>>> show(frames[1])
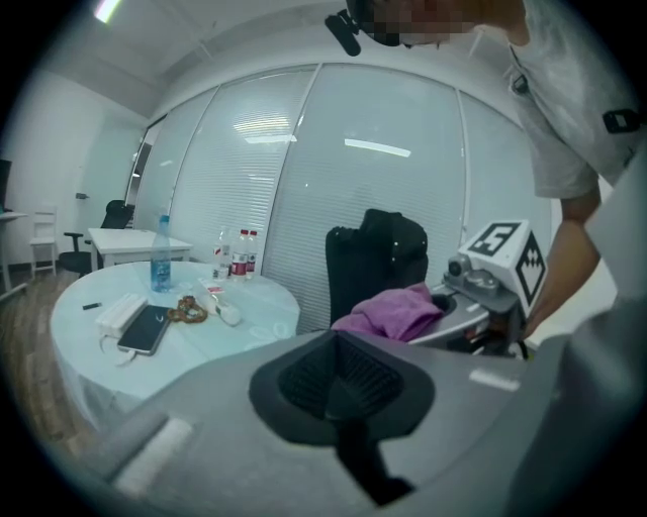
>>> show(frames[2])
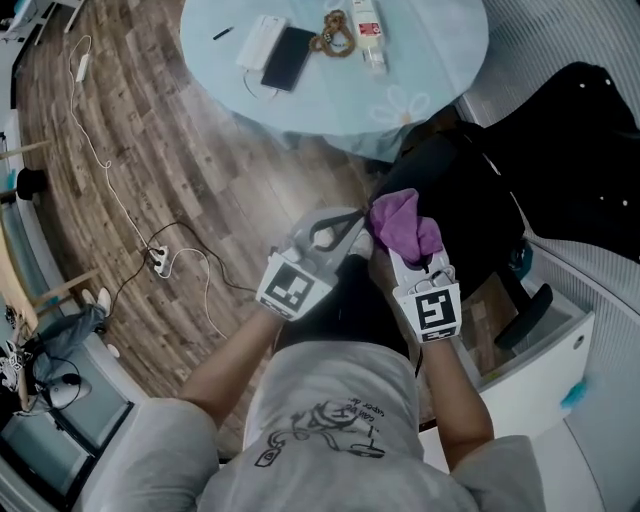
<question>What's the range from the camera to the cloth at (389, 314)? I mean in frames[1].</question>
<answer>4.9 inches</answer>
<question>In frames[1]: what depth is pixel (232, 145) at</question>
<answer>34.9 inches</answer>
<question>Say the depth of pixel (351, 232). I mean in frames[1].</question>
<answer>23.6 inches</answer>
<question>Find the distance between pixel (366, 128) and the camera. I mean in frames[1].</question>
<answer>29.9 inches</answer>
